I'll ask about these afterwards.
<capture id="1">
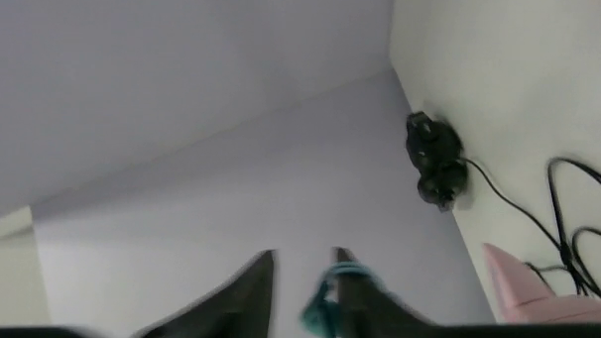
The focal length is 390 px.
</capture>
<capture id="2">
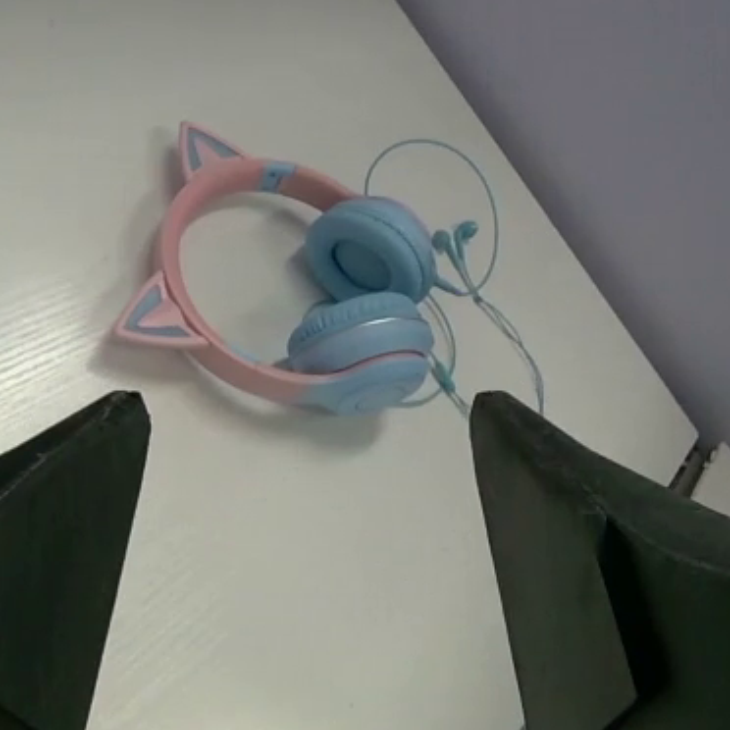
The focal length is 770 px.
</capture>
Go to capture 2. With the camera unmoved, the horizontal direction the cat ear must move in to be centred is right.
